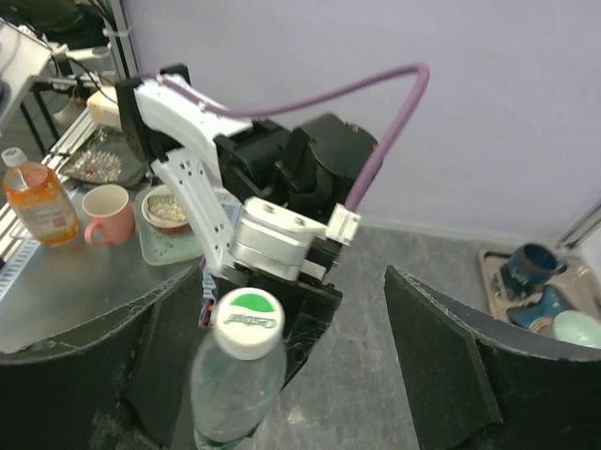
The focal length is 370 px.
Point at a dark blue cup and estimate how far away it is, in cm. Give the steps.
Pixel: (531, 266)
Edge pixels: (507, 288), (550, 250)
Apparent size = sqrt((550 - 507)**2 + (288 - 250)**2) = 57 px
True size ~ 11.8 cm
Depth = focal length * true size / apparent size = 370 * 11.8 / 57 = 76.6 cm
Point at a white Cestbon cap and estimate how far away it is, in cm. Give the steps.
Pixel: (249, 314)
Edge pixels: (248, 288), (248, 359)
Apparent size = 359 - 288 = 71 px
True size ~ 3.4 cm
Depth = focal length * true size / apparent size = 370 * 3.4 / 71 = 17.7 cm
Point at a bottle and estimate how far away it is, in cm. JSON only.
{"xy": [238, 366], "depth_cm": 18.1}
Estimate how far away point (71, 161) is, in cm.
86.9
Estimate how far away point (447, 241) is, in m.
0.84
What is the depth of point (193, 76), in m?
0.68
